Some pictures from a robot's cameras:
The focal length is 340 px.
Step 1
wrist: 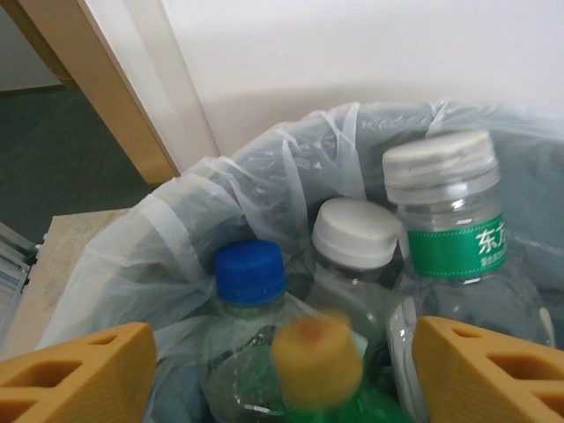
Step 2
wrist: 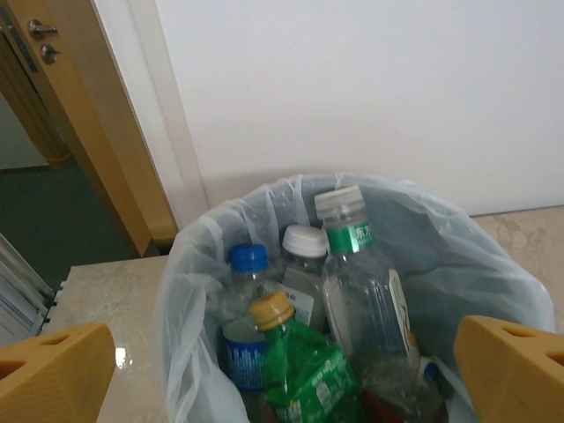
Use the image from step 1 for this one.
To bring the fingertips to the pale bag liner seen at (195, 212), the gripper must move 34 mm left, 12 mm up and 50 mm forward.
